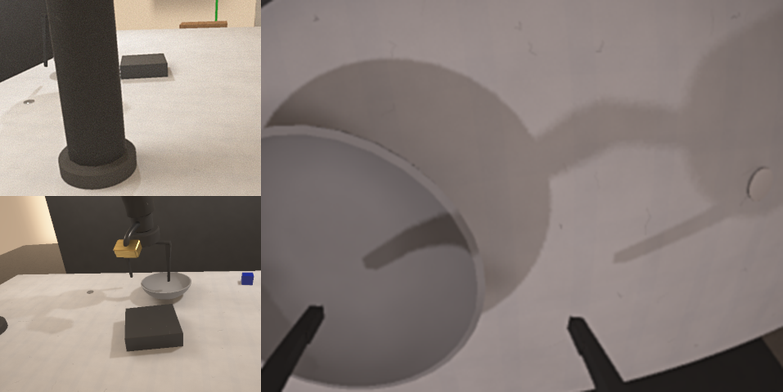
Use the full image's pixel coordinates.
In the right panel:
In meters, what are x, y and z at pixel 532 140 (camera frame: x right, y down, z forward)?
(0.004, -0.023, 0.156)

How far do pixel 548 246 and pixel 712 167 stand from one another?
0.320 feet

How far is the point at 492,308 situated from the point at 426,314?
4.0 cm

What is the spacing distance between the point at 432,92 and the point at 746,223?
0.196 metres

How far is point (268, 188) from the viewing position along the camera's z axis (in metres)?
0.133

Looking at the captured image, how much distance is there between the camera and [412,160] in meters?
0.150

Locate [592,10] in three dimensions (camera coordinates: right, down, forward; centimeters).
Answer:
(3.1, -7.4, 13.6)

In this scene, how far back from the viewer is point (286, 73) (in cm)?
12.2

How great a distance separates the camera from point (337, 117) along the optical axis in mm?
135

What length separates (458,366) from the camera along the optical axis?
0.212 m

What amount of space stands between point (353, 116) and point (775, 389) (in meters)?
0.811

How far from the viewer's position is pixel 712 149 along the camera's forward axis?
0.578 ft

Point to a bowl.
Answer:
(329, 251)

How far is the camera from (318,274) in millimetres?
160

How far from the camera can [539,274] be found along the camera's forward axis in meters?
0.189
